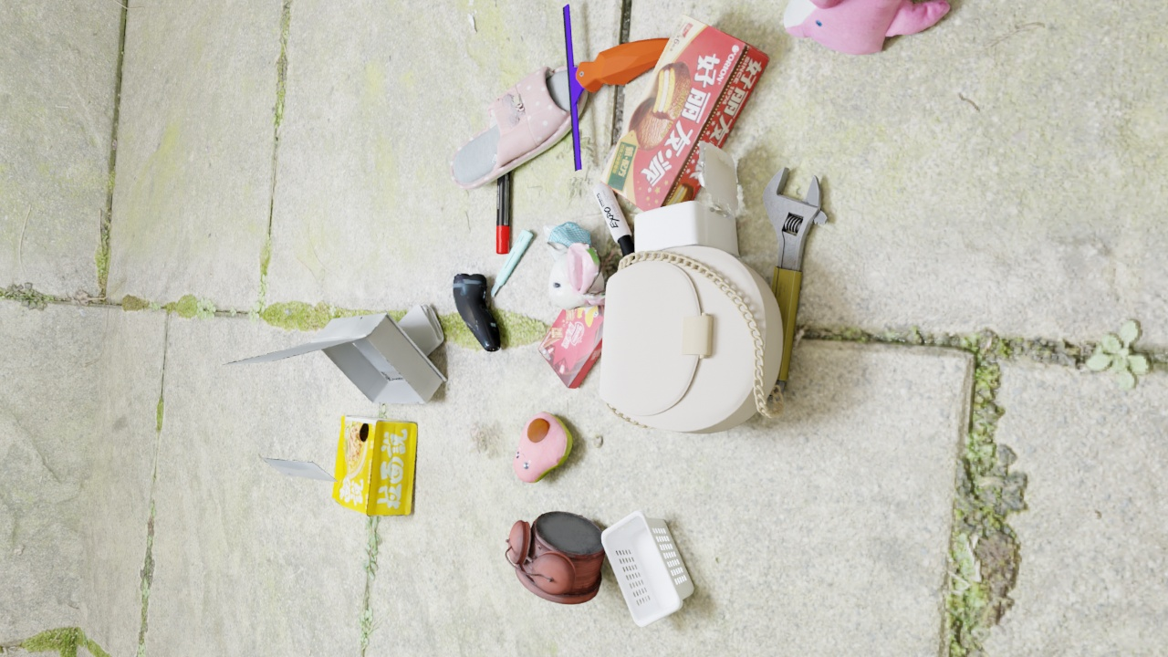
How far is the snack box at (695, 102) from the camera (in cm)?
106.2
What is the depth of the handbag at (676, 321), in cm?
96.9
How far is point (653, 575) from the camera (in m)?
1.036
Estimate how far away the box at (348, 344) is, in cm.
131.7
